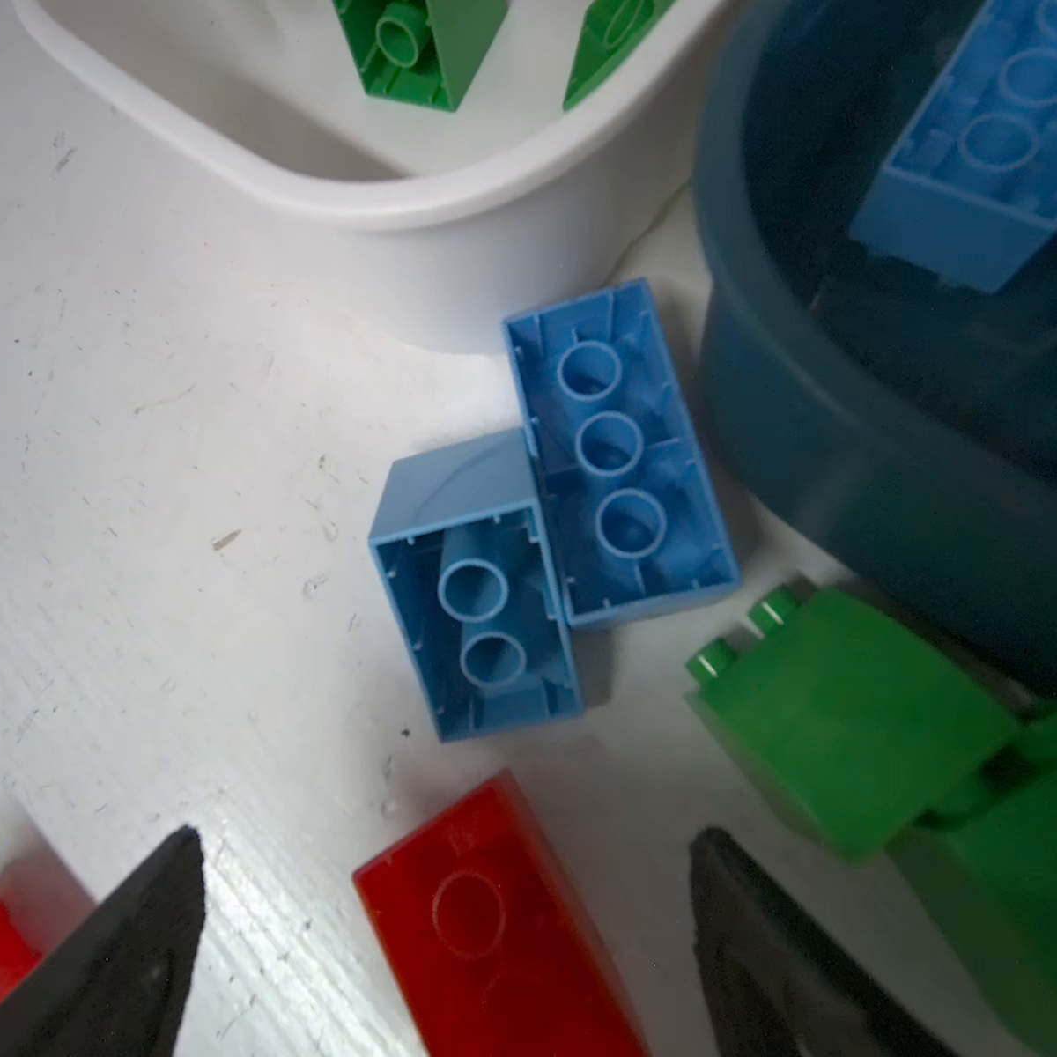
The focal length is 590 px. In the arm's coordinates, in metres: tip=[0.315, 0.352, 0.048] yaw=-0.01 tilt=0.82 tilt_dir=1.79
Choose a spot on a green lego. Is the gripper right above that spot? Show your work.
Green lego: at (418, 41)
Where the gripper would land: (460, 843)
Offset right in the image ≈ -0.008 m
Offset up in the image ≈ 0.185 m
Image right, in the arm's axes = (cos(yaw), sin(yaw)) = (cos(-0.01), sin(-0.01)) = (1.000, -0.010)
Image up, in the arm's axes = (-sin(yaw), cos(yaw)) = (0.010, 1.000)
Move = offset right × image right + offset up × image up = -0.008 × (1.000, -0.010) + 0.185 × (0.010, 1.000) = (-0.006, 0.185) m
Target = tip + move = (0.315, 0.352) + (-0.006, 0.185) = (0.309, 0.537) m
Distance to move = √((-0.006)² + 0.185²) = 0.185 m
Lined up (within 0.02 m)? 0.185 ≥ 0.02, so no
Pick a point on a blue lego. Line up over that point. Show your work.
Blue lego: at (1000, 148)
Where the gripper would land: (460, 843)
Offset right in the image ≈ 0.113 m
Offset up in the image ≈ 0.120 m
Image right, in the arm's axes = (cos(yaw), sin(yaw)) = (cos(-0.01), sin(-0.01)) = (1.000, -0.010)
Image up, in the arm's axes = (-sin(yaw), cos(yaw)) = (0.010, 1.000)
Move = offset right × image right + offset up × image up = 0.113 × (1.000, -0.010) + 0.120 × (0.010, 1.000) = (0.114, 0.119) m
Target = tip + move = (0.315, 0.352) + (0.114, 0.119) = (0.429, 0.471) m
Distance to move = √(0.114² + 0.119²) = 0.165 m
Lined up before moving (within 0.02 m)? 0.165 ≥ 0.02, so no
